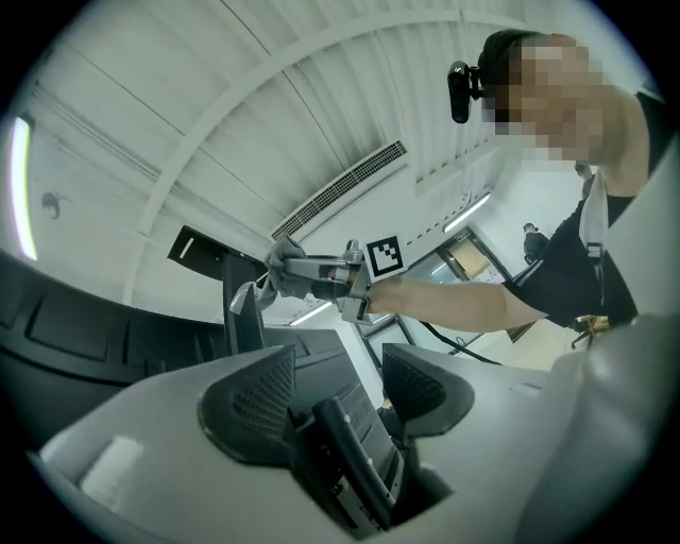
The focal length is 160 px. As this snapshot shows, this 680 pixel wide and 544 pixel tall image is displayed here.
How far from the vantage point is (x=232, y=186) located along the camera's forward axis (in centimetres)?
106.4

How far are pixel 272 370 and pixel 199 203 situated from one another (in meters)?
1.579

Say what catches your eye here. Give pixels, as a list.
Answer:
- dark slotted bar (357,453)

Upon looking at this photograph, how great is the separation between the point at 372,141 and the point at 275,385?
172.1cm

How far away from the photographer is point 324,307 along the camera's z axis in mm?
3031

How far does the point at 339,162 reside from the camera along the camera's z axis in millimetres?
1286

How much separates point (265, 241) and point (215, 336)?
1.579 meters

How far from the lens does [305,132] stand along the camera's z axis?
97.2cm

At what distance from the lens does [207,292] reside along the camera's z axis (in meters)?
1.751

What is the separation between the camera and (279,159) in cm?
107.2

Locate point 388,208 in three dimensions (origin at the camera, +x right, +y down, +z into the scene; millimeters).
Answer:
(528, -640, 1590)

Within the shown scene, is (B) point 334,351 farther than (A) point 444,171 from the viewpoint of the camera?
No

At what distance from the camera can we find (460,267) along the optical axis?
311.4 centimetres

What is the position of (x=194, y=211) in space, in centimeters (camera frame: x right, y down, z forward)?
(-120.9, -48.9, 105.3)

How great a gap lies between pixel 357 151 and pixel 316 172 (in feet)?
1.406

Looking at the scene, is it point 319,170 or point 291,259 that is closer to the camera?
point 291,259

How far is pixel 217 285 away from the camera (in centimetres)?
173.6

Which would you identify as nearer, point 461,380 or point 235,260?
point 461,380
